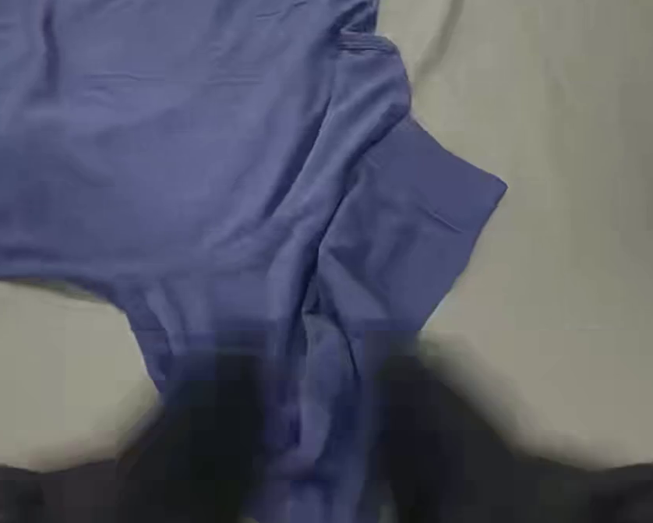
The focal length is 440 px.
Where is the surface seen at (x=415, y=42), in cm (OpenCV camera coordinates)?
(8.0, -18.7, 34.6)

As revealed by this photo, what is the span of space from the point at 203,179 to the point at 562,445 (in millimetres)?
283

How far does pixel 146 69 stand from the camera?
0.332m

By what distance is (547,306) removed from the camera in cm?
26.1

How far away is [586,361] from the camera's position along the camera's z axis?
0.245m

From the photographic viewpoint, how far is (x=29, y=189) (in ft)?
0.959

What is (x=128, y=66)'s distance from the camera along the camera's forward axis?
334mm

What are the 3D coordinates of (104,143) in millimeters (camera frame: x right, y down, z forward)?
(-171, -82, 302)

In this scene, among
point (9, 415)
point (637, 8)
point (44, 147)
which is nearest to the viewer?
point (9, 415)

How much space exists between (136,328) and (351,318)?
0.429ft

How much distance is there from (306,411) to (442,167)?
0.180 m

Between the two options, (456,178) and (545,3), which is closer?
(456,178)

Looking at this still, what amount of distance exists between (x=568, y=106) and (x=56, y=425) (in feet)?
1.440

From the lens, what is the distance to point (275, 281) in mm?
262

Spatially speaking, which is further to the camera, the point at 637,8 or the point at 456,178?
the point at 637,8

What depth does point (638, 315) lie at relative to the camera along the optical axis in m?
0.252

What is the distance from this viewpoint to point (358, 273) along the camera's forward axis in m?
0.267

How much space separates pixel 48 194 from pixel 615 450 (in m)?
0.420

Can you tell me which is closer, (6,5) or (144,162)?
(144,162)

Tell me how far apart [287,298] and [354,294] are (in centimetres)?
3.9

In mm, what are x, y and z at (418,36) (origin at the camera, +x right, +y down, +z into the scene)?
(85, -195, 349)

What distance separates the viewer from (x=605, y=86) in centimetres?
32.2

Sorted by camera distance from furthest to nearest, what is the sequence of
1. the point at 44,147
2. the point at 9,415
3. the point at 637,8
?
the point at 637,8 → the point at 44,147 → the point at 9,415
